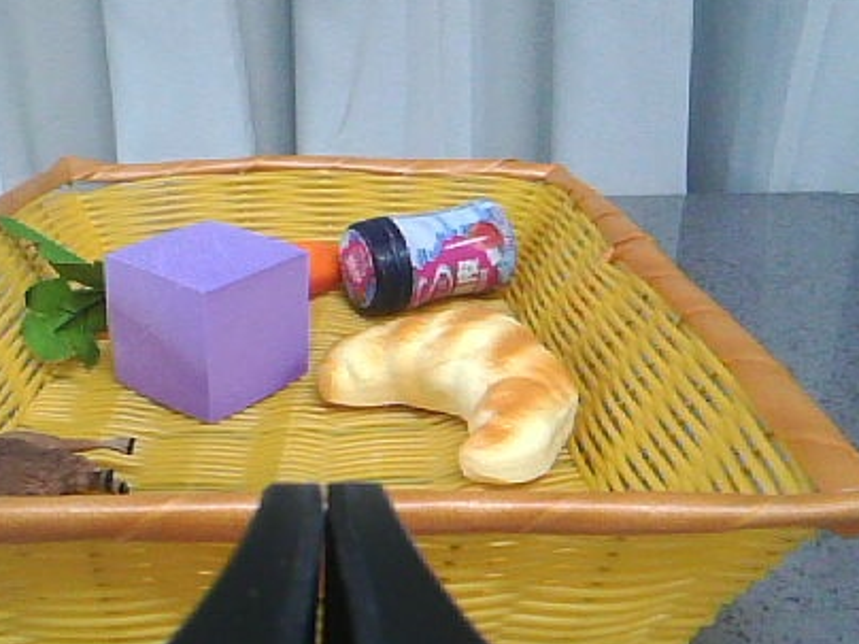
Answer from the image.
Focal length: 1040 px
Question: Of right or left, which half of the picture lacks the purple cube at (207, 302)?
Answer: right

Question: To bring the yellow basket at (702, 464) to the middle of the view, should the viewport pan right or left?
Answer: right

